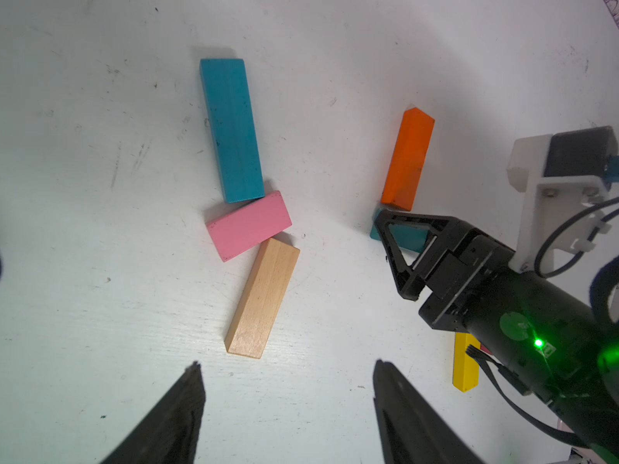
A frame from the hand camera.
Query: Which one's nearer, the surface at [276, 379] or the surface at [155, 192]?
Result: surface at [155, 192]
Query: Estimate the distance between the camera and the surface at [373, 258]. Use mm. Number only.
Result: 264
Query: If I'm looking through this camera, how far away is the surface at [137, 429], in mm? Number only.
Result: 64
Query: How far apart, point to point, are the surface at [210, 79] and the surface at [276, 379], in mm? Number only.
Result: 229
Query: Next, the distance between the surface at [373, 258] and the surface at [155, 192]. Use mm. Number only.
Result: 198
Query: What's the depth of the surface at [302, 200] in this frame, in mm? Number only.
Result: 221
